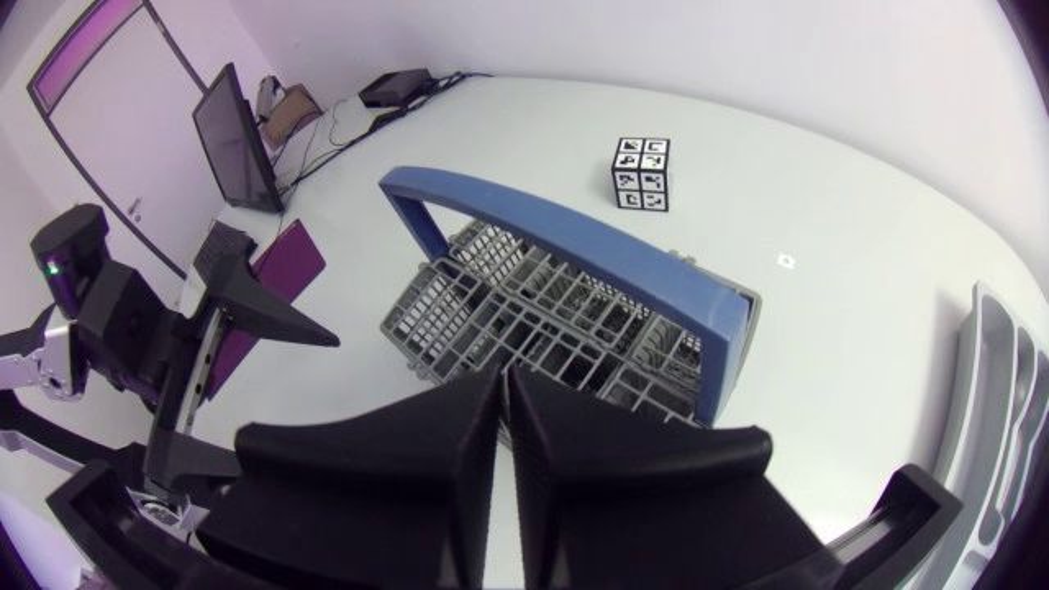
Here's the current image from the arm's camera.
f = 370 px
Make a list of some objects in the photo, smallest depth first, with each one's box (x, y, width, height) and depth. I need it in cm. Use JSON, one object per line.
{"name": "black and white cube", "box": [611, 138, 59, 73], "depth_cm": 35.9}
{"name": "purple book", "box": [208, 220, 118, 178], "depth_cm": 60.3}
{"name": "black monitor", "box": [193, 64, 91, 147], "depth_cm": 77.6}
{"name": "black keyboard", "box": [193, 221, 64, 63], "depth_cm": 81.0}
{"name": "black box", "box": [359, 69, 74, 39], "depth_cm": 83.1}

